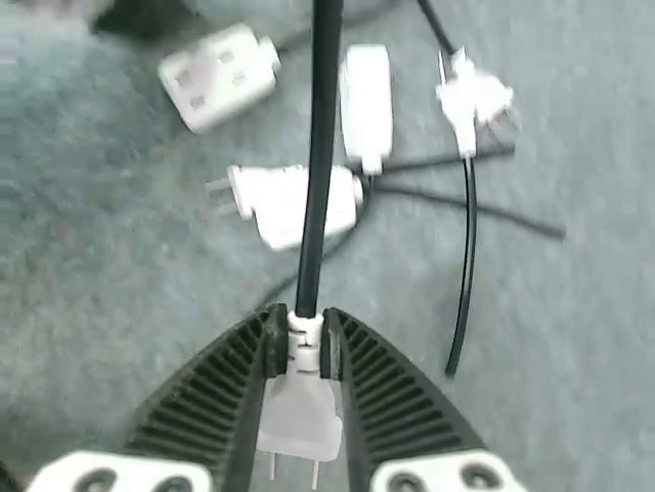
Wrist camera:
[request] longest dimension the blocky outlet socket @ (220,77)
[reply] 2.5 inches
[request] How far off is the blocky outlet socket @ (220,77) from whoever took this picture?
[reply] 9.5 inches
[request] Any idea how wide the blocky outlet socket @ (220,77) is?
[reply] 1.7 inches
